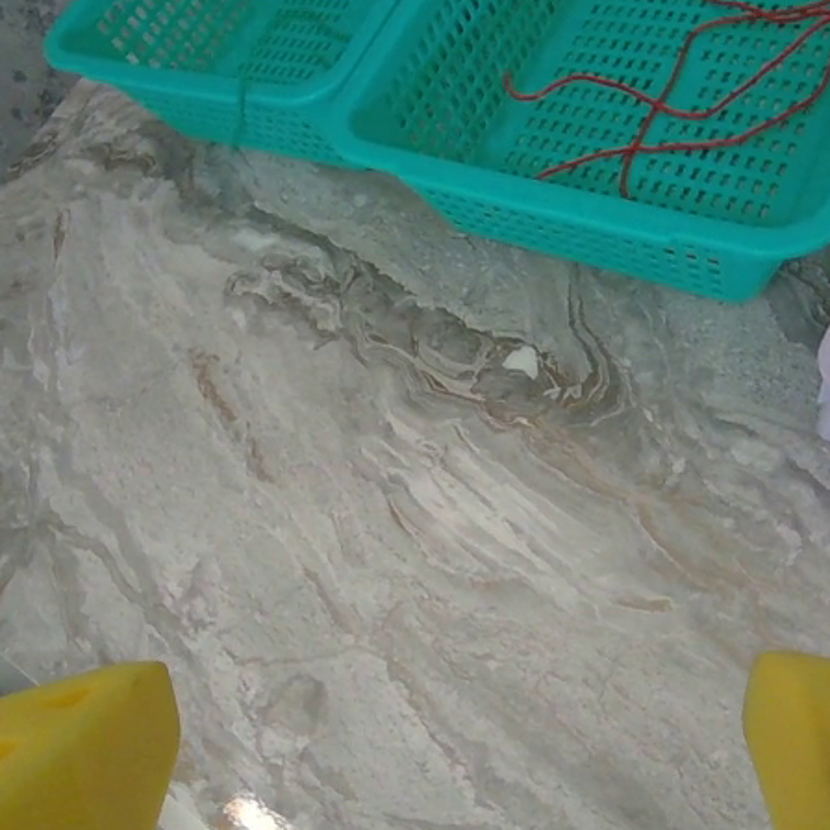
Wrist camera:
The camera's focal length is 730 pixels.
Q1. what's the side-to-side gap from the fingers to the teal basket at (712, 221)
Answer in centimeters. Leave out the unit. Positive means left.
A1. -10.6

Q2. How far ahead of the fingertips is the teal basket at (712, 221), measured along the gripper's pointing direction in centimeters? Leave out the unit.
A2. 23.1

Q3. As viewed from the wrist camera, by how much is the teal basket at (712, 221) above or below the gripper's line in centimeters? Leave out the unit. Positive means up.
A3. 1.9

